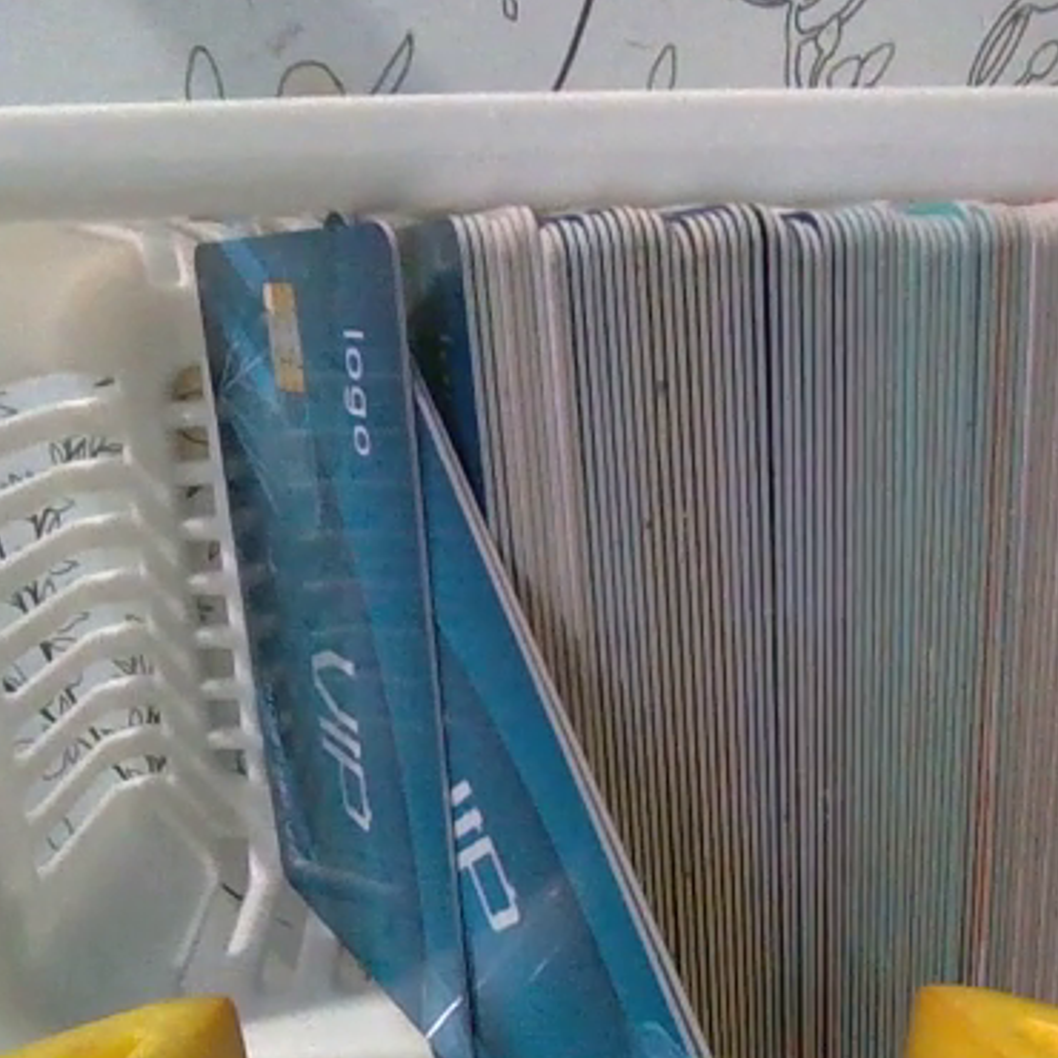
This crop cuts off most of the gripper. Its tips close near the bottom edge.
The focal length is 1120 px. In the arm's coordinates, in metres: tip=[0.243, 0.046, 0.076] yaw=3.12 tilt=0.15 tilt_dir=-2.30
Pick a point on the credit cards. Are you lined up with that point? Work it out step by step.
Credit cards: pixel (358, 679)
Spot straight below the gripper: (577, 1045)
Error right in the image ~ -0.017 m
Error up in the image ~ 0.030 m
Image right, in the arm's axes = (cos(yaw), sin(yaw)) = (cos(3.12), sin(3.12)) = (-1.000, 0.022)
Image up, in the arm's axes = (-sin(yaw), cos(yaw)) = (-0.022, -1.000)
Move = error right * image right + error up * image up = -0.017 * (-1.000, 0.022) + 0.030 * (-0.022, -1.000) = (0.016, -0.030) m
Goal = tip + move = (0.243, 0.046) + (0.016, -0.030) = (0.259, 0.016) m
Length of the move = sqrt(0.016**2 + (-0.030)**2) = 0.034 m
Lined up (within 0.02 m)? 0.034 >= 0.02, so no
